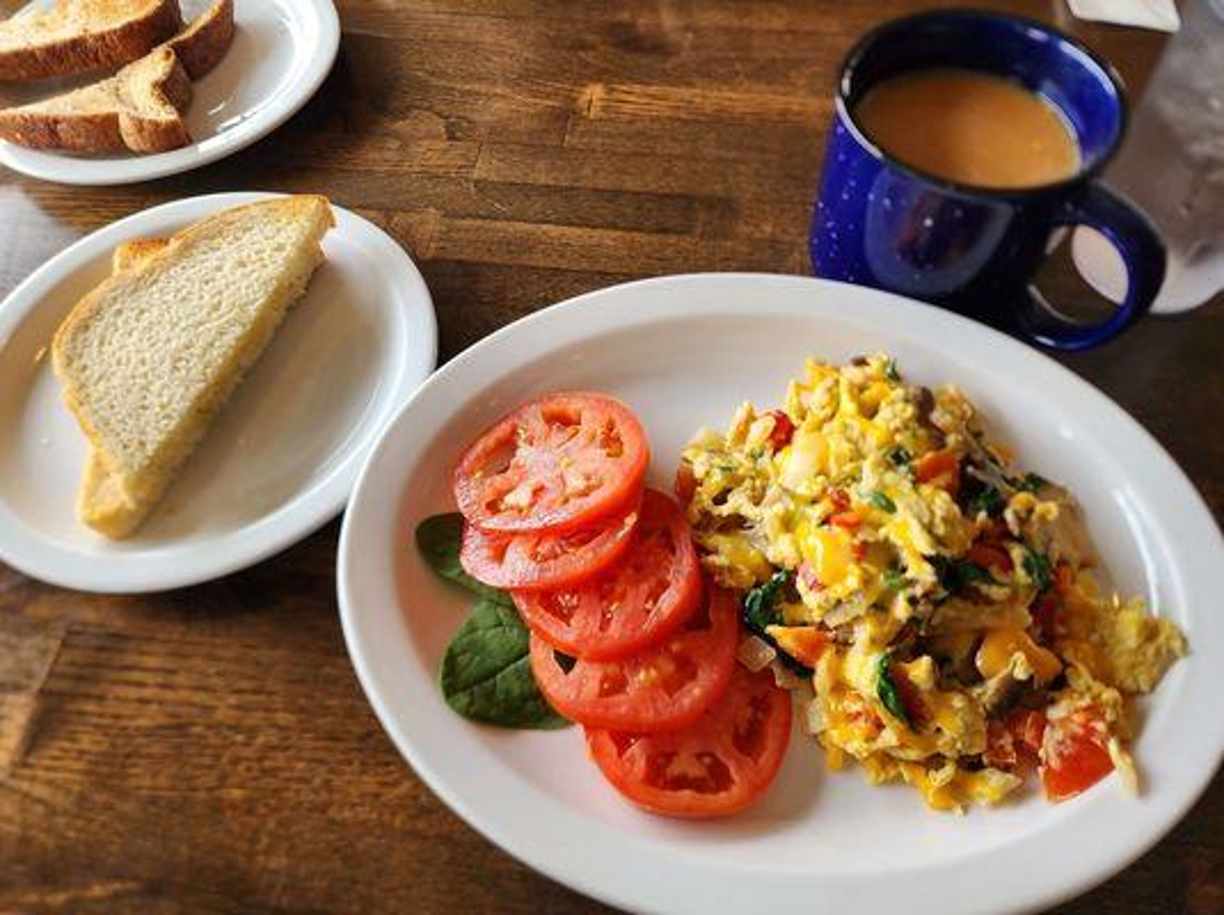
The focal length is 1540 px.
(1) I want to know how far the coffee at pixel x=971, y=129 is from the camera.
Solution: 49.1 cm
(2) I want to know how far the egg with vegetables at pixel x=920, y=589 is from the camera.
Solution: 42.6 cm
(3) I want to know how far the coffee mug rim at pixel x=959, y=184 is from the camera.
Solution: 45.6 cm
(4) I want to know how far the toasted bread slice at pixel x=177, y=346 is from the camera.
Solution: 53.6 cm
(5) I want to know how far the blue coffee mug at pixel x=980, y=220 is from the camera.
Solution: 46.3 cm
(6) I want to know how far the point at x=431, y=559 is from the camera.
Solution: 46.9 cm
